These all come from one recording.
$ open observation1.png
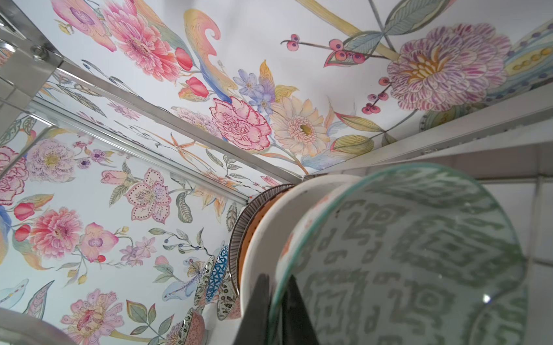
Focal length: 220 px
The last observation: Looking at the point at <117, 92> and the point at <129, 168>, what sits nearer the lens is the point at <117, 92>.
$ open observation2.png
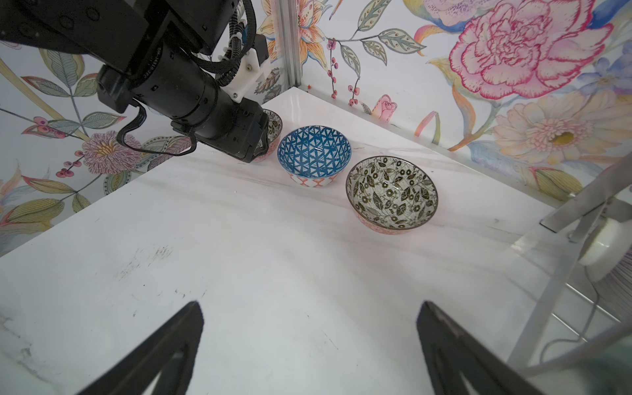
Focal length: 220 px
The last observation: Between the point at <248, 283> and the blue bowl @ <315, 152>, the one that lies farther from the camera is the blue bowl @ <315, 152>.
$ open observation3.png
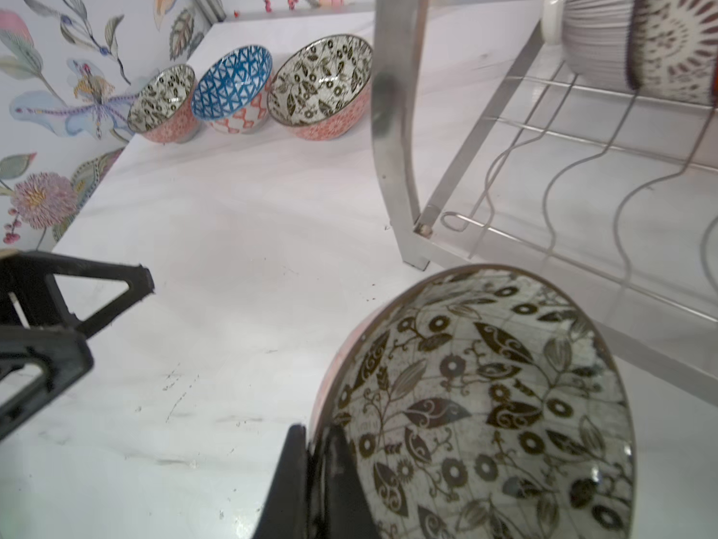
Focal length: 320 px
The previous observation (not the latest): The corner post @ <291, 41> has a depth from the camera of 55 cm.
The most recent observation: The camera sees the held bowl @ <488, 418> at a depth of 15 cm.
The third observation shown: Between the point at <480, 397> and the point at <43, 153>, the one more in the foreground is the point at <480, 397>.
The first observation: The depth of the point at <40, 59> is 18 cm.
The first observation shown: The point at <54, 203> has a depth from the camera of 64 cm.
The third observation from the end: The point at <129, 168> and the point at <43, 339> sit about 65 cm from each other.
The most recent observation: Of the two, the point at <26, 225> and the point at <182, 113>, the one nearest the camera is the point at <182, 113>.
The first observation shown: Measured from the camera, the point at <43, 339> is 18 cm away.
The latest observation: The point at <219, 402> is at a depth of 28 cm.
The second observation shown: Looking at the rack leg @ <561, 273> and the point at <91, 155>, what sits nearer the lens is the rack leg @ <561, 273>.
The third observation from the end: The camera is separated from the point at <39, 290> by 60 cm.
